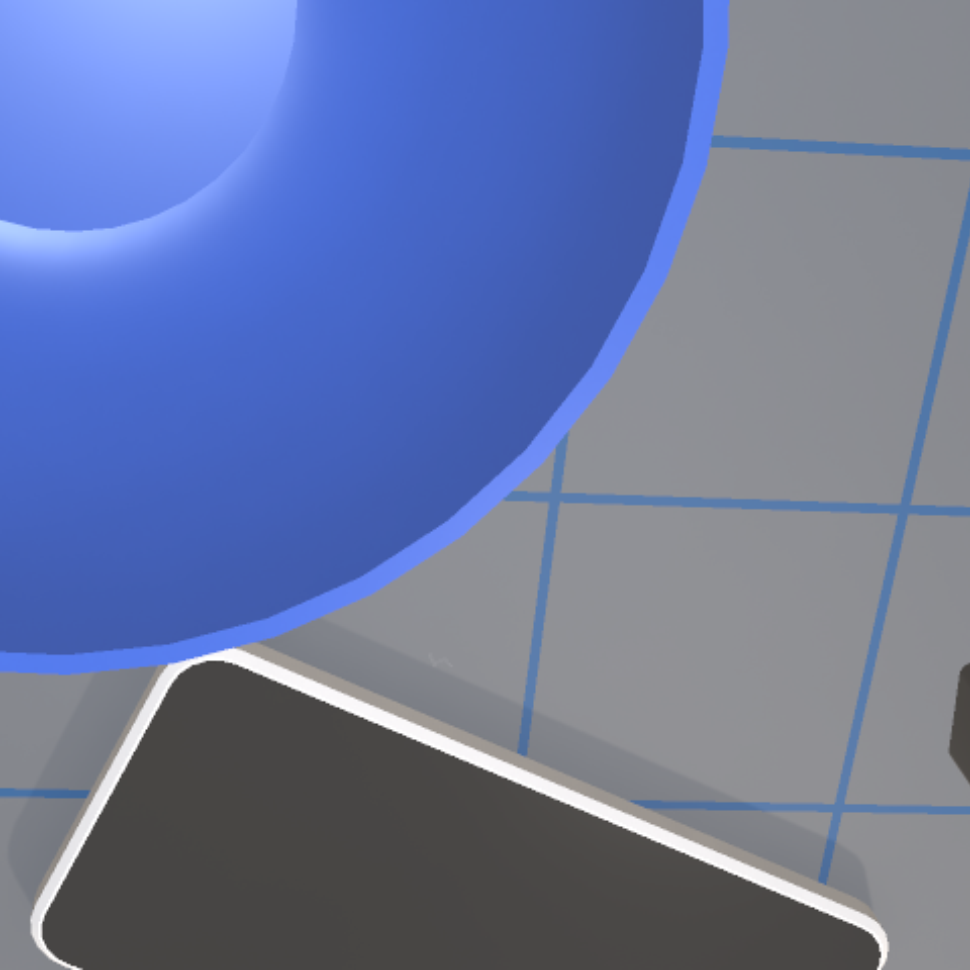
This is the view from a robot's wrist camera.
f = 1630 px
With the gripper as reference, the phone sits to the right.
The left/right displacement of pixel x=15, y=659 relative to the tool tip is 4.1 cm left.
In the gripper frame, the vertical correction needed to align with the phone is 9.6 cm down.
